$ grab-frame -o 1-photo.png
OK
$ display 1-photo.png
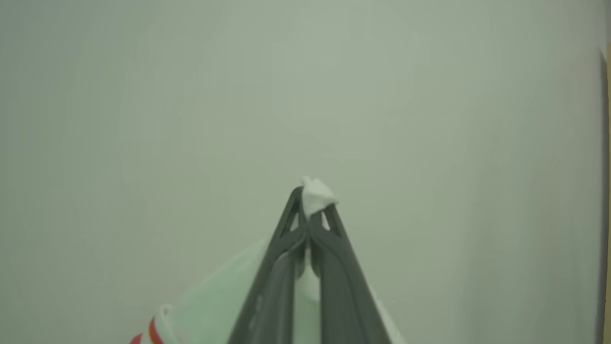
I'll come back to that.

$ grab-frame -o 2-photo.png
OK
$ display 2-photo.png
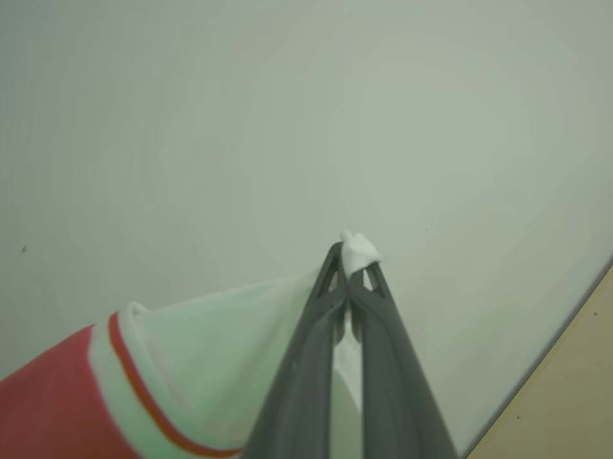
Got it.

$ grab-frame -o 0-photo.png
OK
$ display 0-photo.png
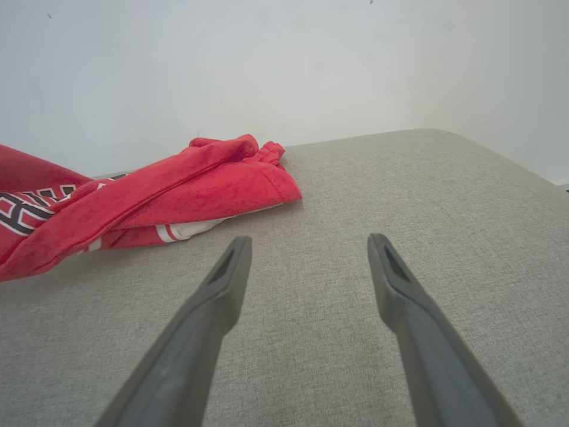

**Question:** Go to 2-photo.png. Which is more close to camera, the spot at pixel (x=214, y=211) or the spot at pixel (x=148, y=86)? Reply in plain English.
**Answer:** Looks like the spot at pixel (x=148, y=86).

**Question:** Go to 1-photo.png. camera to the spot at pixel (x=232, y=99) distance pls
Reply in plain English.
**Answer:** 0.401 m from the camera.

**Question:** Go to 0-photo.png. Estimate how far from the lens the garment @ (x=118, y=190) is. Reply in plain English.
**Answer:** It's roughly 0.260 m from the lens.

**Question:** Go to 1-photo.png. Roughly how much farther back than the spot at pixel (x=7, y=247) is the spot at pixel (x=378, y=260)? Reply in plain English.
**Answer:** The spot at pixel (x=378, y=260) sits 0.238 m further back.

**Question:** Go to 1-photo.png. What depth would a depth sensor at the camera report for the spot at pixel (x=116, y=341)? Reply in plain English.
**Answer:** It's 0.302 m away.

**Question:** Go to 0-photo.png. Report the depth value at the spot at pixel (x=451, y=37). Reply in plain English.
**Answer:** Approximately 0.591 m.

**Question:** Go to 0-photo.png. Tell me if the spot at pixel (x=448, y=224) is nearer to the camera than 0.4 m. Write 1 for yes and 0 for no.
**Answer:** 1

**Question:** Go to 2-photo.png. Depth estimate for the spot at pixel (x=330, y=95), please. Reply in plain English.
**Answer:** It's about 0.449 m away.

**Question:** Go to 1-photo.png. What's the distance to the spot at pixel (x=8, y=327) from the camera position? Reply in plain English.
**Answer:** Looks like 0.252 m.

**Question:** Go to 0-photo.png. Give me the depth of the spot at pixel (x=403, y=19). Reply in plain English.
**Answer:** 0.578 m from the camera.

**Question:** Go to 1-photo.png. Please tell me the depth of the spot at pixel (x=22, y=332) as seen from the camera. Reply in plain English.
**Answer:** About 0.256 m from the camera.

